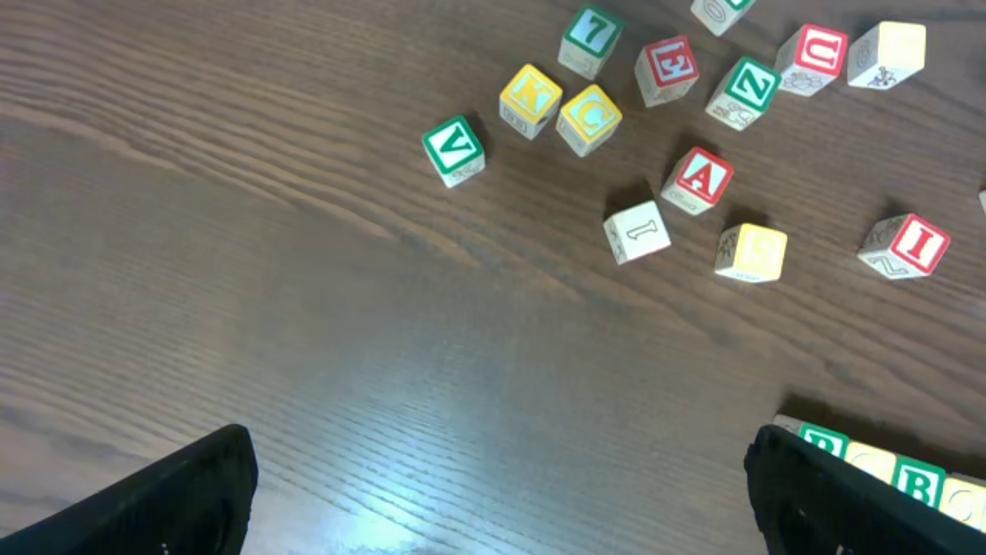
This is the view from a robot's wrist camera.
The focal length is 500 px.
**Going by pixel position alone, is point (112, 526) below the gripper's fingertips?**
Yes.

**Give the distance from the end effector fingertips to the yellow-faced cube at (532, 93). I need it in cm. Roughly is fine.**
Estimated at 27 centimetres.

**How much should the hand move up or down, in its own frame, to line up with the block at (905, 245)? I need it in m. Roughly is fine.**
It's 0.05 metres down.

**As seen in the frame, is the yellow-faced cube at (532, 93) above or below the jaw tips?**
In the frame, the yellow-faced cube at (532, 93) is above the jaw tips.

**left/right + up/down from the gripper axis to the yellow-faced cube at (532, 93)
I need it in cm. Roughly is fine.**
You'd move 2 centimetres right and 4 centimetres up.

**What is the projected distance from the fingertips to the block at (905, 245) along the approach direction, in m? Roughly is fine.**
About 0.22 metres along the axis.

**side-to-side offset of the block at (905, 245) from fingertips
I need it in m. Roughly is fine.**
About 0.26 metres right, I think.

